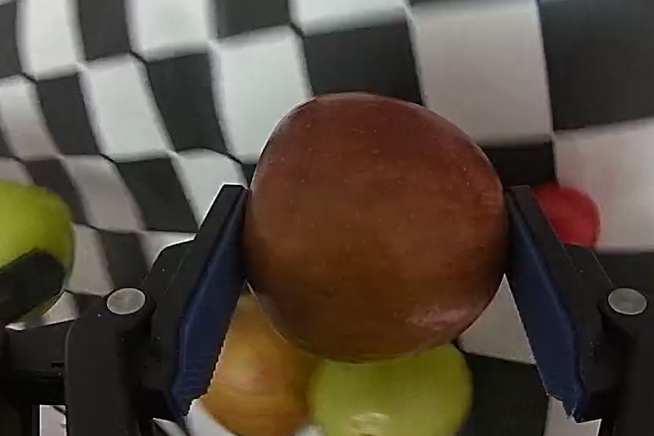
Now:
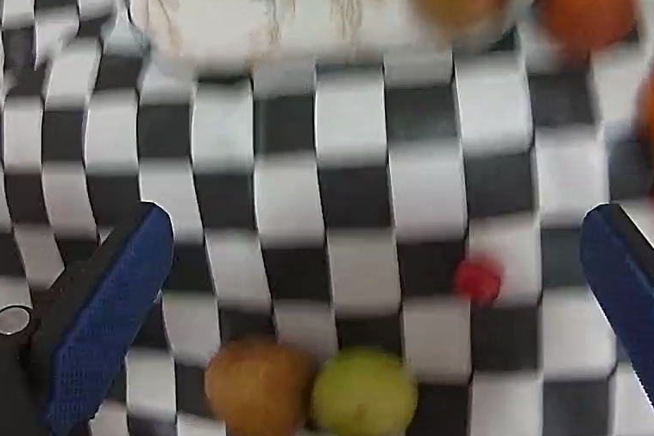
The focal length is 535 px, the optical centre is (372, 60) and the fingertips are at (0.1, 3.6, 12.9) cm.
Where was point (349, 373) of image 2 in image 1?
[347, 377]
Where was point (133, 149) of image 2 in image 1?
[71, 41]
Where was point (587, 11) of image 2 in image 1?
out of view
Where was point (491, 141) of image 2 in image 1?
out of view
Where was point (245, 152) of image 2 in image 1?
[199, 20]
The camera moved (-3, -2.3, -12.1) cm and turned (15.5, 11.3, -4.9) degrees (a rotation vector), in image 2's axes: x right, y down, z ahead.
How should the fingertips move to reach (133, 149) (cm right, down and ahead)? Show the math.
Match in image 1: (71, 41)
Lens distortion: large, but it has little effect on this depth
Corrected for the turn = (71, 41) rotated by (-15.5, -11.3, 4.9) degrees = (-101, 161)
Shift in x = -101 - 133 = -234 px
Pixels from centre = -101 - 372 = -473 px
Depth = (focal length × move right - pixels from centre × move ahead) / shift = (535 × (-3) - (-473) × (-12.1)) / (-234) = (-1605 - 5723.3) / (-234) = -7328.3 / (-234) = 31.3 cm
Right of the camera ≈ -15.2 cm
Down from the camera ≈ 5.7 cm
From the fingertips = (right, down, depth) - fingertips = (-15.2, 5.7, 31.3) - (0.1, 3.6, 12.9) = (-15.3, 2.1, 18.4) cm
Between the fingers? no
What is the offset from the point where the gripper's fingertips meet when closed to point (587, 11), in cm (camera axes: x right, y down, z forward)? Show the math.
Match in image 1: out of view, so can't triangulate
Depth ≈ 25.6 cm
Right of the camera ≈ 11.0 cm
Down from the camera ≈ -2.5 cm
From the fingertips = (right, down, depth) - fingertips = (11.0, -2.5, 25.6) - (0.1, 3.6, 12.9) = (10.9, -6.1, 12.7) cm
Between the fingers? no
